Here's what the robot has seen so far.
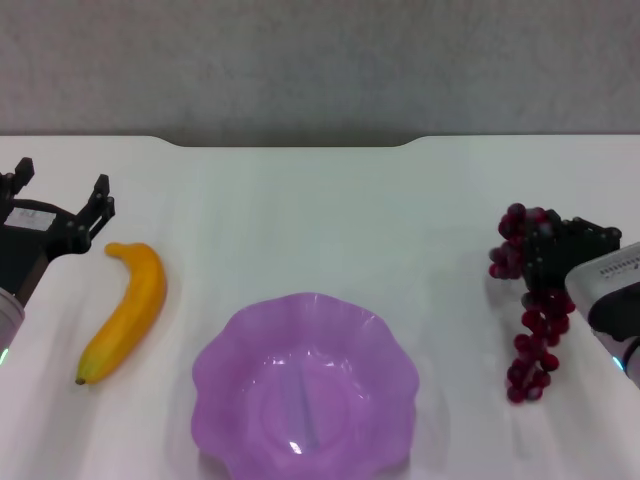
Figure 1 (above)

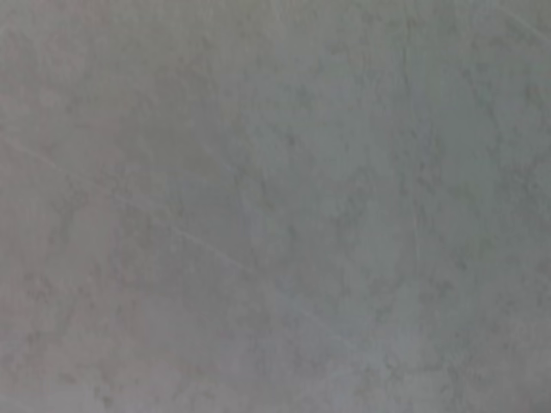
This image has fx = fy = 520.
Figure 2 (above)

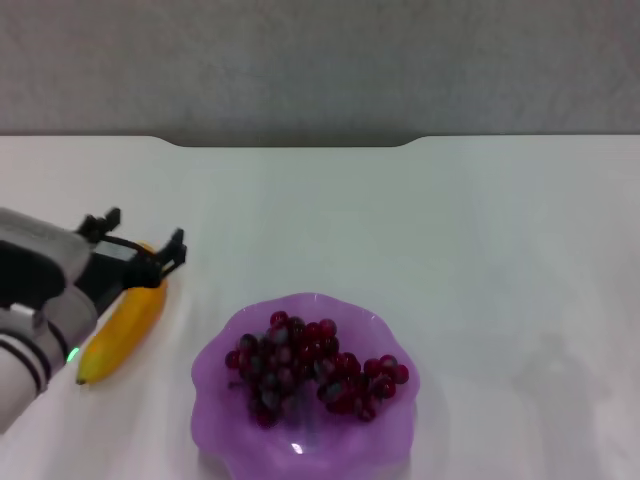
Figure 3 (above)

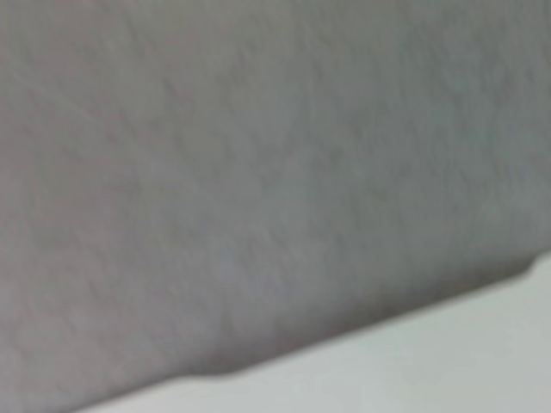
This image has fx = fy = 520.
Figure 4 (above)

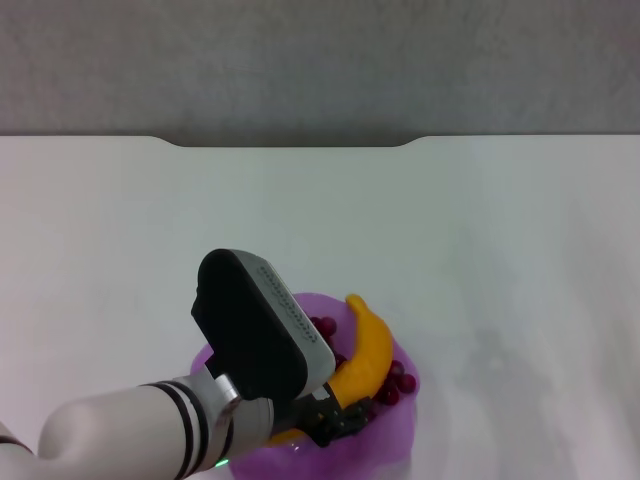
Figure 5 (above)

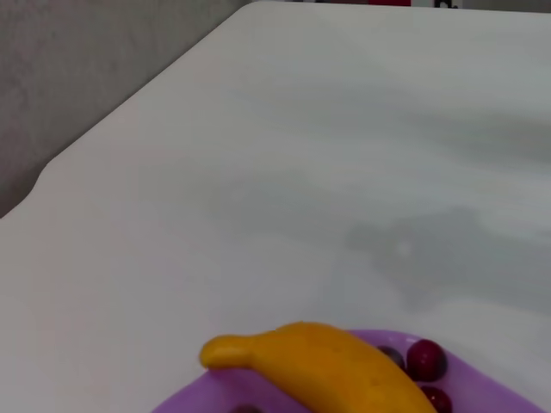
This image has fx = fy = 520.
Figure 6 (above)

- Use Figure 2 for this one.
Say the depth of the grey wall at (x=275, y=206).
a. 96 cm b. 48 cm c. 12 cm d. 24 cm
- b
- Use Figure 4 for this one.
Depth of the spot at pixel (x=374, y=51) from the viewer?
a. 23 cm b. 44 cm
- b
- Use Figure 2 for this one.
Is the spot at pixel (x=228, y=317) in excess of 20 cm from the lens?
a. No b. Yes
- b
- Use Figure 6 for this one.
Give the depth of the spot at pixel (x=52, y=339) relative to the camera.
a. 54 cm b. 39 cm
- b
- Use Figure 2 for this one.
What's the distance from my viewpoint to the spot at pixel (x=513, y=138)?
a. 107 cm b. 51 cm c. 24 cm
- b
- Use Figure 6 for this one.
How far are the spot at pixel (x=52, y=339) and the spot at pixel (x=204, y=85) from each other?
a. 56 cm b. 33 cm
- b
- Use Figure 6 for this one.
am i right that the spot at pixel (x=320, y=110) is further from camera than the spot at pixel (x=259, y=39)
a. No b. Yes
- a
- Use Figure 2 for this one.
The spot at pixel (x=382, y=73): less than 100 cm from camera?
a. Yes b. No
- a
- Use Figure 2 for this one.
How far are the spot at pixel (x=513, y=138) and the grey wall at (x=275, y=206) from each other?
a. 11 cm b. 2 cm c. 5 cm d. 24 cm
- d
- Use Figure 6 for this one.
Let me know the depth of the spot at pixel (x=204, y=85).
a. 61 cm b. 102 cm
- a
